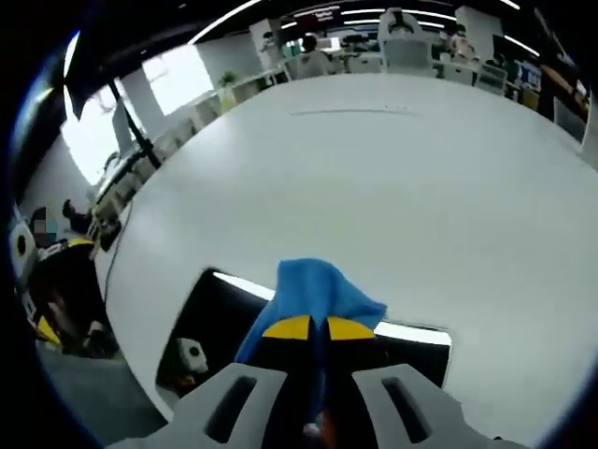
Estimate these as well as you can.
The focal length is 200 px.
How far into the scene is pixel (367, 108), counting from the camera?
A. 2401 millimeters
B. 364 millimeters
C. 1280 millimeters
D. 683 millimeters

B.

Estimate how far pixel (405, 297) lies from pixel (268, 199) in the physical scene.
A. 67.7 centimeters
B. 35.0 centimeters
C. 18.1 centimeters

C.

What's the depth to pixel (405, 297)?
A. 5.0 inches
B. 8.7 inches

A.

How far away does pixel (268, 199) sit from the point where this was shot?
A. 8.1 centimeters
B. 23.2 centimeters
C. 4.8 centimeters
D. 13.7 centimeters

B.

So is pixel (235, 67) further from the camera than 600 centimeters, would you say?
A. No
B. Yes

A.

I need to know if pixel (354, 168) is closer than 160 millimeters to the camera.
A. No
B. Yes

A.

